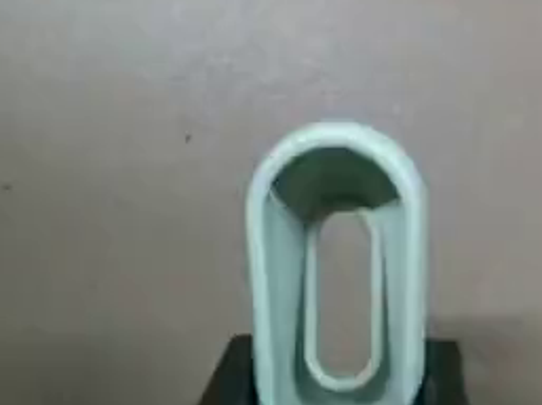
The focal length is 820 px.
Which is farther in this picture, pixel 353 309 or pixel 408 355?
pixel 353 309

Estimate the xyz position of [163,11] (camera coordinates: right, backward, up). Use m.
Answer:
(-0.034, -0.262, 0.061)

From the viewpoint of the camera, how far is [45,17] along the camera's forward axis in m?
0.270

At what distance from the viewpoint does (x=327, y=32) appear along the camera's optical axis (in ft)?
0.822

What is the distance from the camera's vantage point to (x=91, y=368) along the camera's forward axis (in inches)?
9.93

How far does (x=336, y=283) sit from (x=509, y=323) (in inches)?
1.99

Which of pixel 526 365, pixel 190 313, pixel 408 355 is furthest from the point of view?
pixel 190 313

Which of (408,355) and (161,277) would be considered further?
(161,277)

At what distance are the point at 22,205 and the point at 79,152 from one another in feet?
0.076

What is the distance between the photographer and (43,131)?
26.5 cm

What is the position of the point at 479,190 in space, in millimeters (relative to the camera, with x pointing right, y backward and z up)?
(61, -235, 3)

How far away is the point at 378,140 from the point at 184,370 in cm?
13.2

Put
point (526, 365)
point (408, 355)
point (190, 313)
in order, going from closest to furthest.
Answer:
point (408, 355)
point (526, 365)
point (190, 313)

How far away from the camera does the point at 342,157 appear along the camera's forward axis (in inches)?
5.47

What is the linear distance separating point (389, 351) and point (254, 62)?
12.4 cm

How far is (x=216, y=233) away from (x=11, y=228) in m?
0.063

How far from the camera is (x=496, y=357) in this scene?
0.750 ft

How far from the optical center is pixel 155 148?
0.843 feet

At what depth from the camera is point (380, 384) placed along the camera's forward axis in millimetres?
156

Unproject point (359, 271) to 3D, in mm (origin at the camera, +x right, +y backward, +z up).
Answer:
(26, -239, -20)

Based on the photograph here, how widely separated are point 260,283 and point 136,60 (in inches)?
5.48

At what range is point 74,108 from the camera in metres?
0.264
